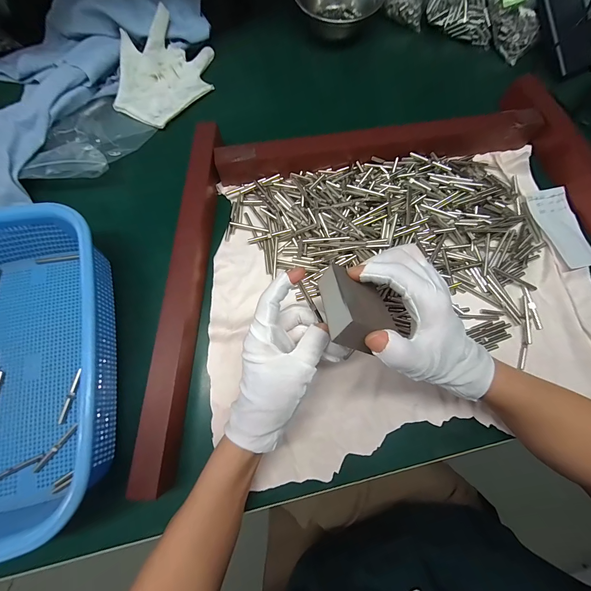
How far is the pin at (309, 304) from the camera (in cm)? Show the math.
Opposite edges: (299, 281), (322, 322)
True size ≈ 3.9 cm
Apparent size = sqrt((322 - 299)^2 + (322 - 281)^2) = 47 px
Focal length ≈ 280 px
Depth = focal length * true size / apparent size = 280 * 3.9 / 47 = 23.2 cm
